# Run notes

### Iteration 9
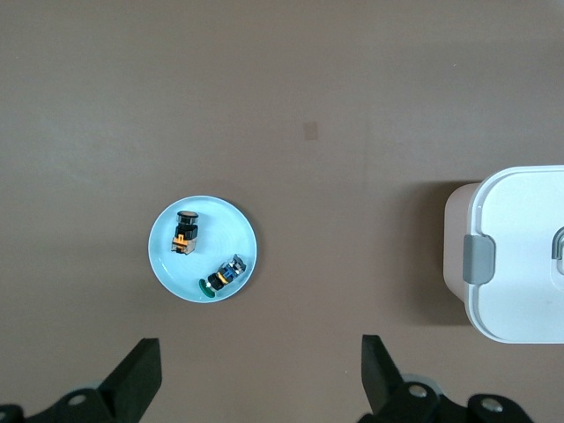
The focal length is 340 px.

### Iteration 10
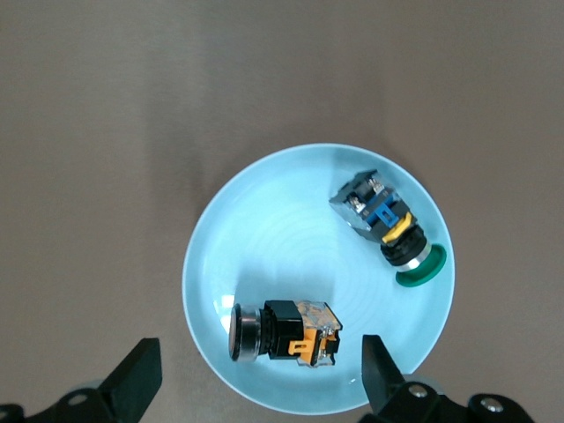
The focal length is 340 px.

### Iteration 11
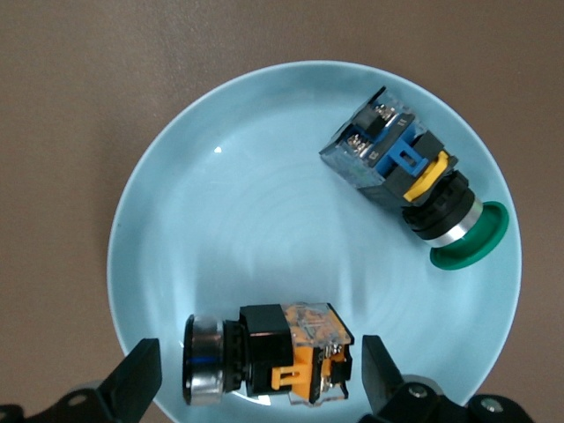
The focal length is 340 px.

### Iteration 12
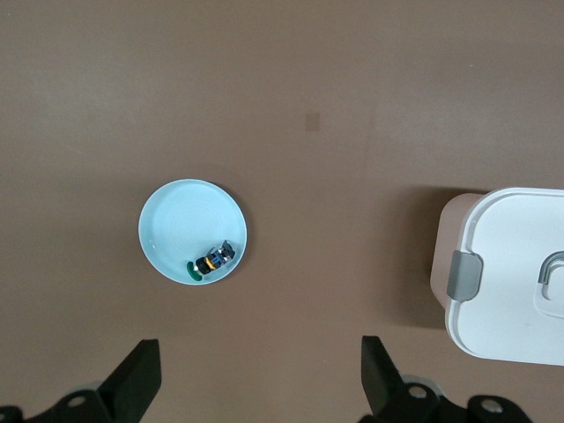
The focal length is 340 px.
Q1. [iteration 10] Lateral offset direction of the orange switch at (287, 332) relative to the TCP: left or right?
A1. right

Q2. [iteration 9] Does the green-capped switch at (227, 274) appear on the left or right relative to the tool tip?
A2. left

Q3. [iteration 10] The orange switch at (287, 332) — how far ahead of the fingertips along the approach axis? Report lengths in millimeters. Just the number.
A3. 40

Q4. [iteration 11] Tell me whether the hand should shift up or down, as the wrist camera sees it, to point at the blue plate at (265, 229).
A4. up

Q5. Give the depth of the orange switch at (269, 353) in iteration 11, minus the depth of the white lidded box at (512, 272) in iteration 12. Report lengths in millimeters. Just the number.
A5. -301

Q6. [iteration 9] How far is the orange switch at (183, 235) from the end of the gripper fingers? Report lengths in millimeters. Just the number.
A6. 422

